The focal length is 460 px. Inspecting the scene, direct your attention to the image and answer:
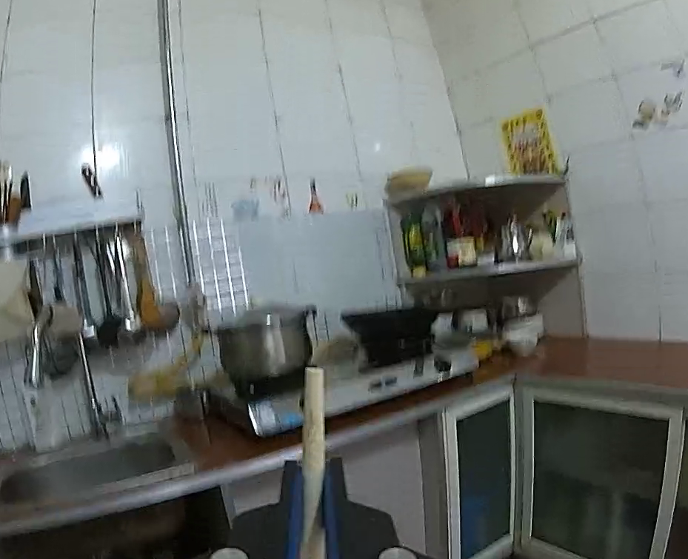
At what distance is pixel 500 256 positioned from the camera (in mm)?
1679

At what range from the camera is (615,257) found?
4.948ft

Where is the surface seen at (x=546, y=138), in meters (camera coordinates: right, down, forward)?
(0.840, -0.608, 1.708)

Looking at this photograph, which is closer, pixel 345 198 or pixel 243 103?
pixel 243 103

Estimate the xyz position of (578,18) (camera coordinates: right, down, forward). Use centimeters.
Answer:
(93.9, -108.1, 143.7)

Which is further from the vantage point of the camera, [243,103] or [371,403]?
[243,103]

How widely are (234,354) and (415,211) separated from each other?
1.015 metres

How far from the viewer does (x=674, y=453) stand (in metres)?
0.838

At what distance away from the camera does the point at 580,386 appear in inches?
43.23

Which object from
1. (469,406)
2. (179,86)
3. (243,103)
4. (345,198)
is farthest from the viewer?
(345,198)

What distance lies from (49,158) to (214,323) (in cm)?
78.0

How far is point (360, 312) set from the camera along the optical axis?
1376mm

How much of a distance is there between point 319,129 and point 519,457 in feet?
4.493

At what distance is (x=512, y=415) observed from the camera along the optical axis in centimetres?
129.2

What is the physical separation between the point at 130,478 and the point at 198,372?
59.7 cm

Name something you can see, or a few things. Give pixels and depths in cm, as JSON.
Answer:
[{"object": "steel sink", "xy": [93, 467], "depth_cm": 89.7}, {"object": "brown counter", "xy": [678, 363], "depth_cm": 104.5}, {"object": "pot", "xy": [264, 341], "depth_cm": 110.7}]

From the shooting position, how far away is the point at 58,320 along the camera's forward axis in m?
0.978

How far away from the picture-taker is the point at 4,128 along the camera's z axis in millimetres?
1119
